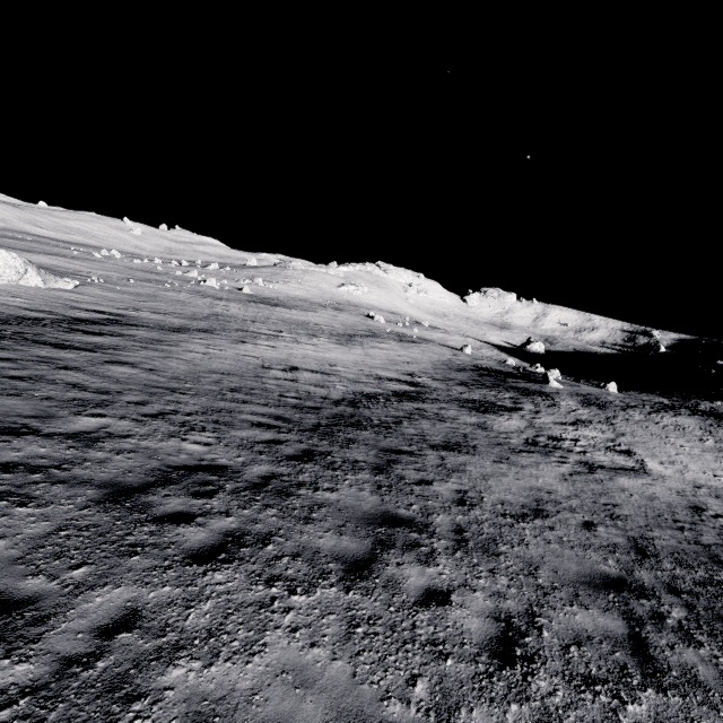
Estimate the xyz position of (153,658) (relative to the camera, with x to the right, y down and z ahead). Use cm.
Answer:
(-203, 289, 352)

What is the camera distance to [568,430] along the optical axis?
63.3 feet

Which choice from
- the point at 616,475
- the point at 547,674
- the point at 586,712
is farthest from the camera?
the point at 616,475

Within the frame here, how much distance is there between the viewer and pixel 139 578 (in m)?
4.39

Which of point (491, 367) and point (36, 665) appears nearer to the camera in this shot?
point (36, 665)

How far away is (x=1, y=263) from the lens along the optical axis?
23.8 m

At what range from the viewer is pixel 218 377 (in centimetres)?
1497

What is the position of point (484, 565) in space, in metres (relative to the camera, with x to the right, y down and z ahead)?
(2.15, 3.58, 6.34)

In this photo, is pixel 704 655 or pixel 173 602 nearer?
pixel 173 602

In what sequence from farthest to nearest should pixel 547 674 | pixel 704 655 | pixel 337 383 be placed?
1. pixel 337 383
2. pixel 704 655
3. pixel 547 674

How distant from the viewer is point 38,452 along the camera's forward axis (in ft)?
21.9

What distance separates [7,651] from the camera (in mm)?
3279

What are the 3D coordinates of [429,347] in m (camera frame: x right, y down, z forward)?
(8.49, -1.75, 44.91)

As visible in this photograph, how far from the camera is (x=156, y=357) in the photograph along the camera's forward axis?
617 inches

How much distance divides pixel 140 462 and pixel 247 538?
316 cm

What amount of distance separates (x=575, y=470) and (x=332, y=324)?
113 feet

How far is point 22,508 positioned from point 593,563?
9926 mm

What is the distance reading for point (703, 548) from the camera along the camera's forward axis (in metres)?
9.18

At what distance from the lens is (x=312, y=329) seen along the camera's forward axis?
120ft

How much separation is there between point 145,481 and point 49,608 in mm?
2901

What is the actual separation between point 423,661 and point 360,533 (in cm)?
242

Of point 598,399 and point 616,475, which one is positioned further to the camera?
point 598,399

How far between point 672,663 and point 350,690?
4741 mm
